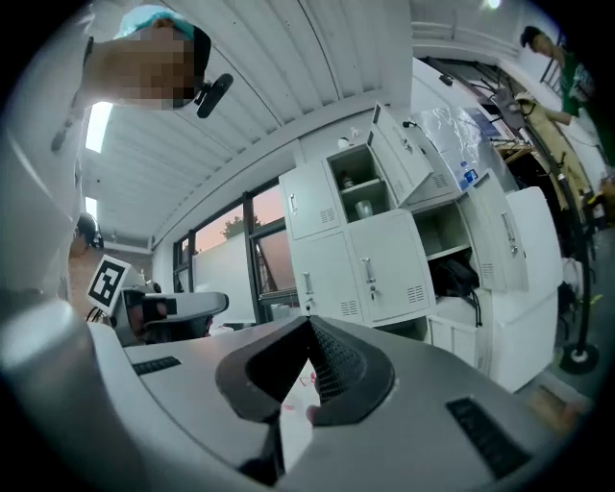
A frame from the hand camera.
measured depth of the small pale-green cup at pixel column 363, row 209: 0.68 m.
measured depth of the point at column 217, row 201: 2.04 m.
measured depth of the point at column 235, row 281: 1.86 m.
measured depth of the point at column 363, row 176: 0.97 m.
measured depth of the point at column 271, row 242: 1.74 m.
